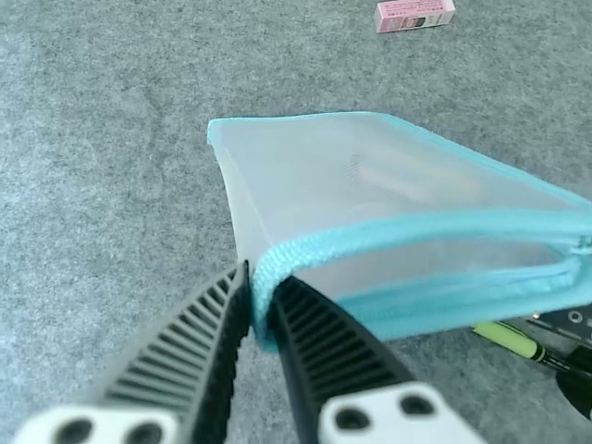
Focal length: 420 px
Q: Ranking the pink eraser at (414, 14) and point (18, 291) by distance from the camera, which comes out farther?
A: The pink eraser at (414, 14).
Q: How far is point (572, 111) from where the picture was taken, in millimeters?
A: About 300mm.
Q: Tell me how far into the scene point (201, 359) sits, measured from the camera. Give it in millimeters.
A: About 88mm.
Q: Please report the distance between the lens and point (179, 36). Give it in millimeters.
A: About 310mm.
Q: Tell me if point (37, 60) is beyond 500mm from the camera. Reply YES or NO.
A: NO.
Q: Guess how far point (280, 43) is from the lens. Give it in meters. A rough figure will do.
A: About 0.31m.
